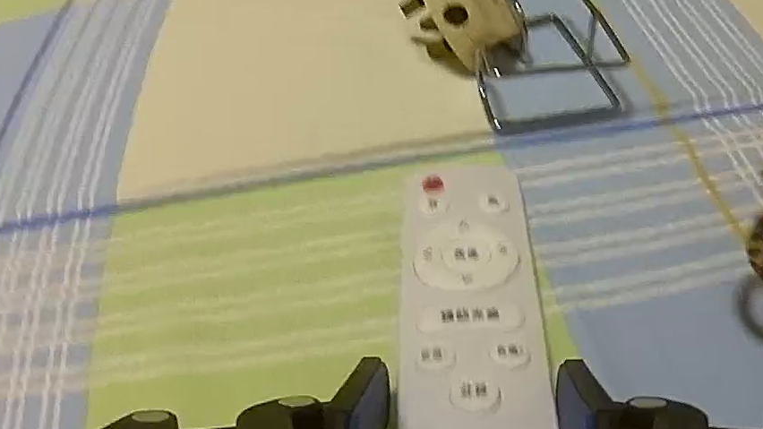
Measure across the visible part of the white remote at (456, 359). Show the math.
Real size ≈ 3.9 cm
Opposite edges: (399, 359), (547, 359)
Size in pixels = 547 − 399 = 148 px
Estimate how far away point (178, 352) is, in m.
0.184
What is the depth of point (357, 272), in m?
0.206
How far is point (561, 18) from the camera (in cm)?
30.2
